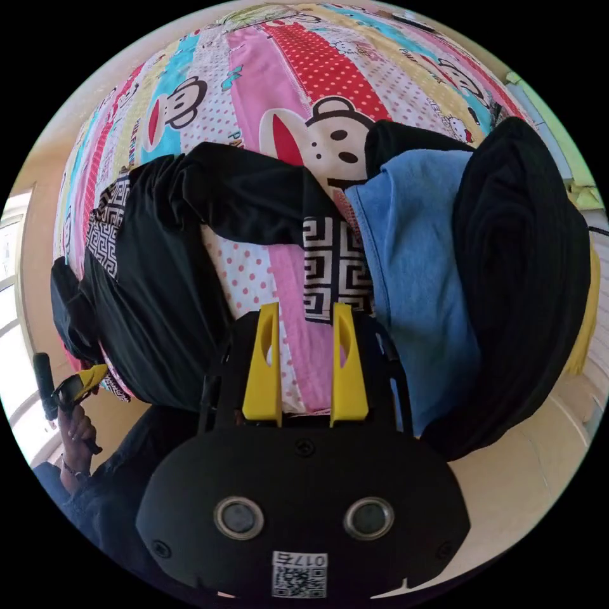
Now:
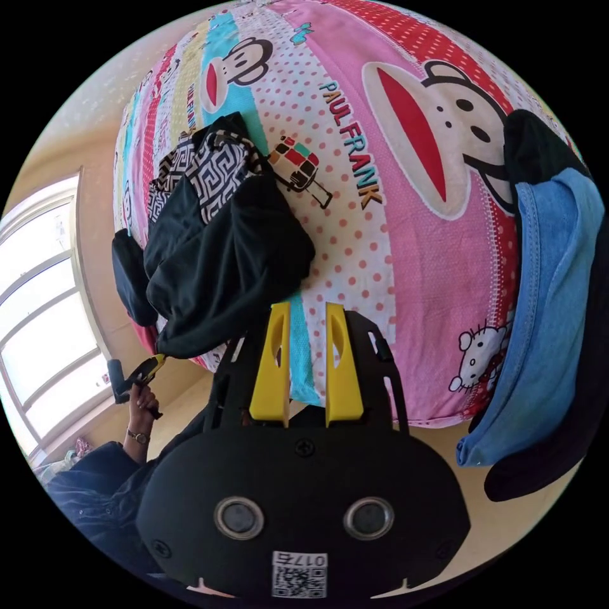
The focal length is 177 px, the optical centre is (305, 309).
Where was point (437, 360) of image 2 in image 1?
[327, 345]
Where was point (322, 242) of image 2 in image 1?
[222, 263]
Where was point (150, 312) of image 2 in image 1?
[86, 345]
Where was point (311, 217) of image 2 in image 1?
[213, 245]
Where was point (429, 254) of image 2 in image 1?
[300, 261]
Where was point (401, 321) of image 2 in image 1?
[288, 318]
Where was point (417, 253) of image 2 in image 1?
[291, 261]
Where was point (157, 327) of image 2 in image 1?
[92, 363]
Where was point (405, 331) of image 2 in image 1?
[293, 325]
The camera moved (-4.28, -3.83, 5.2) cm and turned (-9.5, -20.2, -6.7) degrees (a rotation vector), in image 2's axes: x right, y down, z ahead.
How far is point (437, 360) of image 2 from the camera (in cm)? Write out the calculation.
In image 1: (327, 345)
Lens distortion: too large to triangulate
Depth ≈ 16.2 cm
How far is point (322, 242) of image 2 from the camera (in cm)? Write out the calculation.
In image 1: (222, 263)
Lens distortion: too large to triangulate
Depth ≈ 19.4 cm
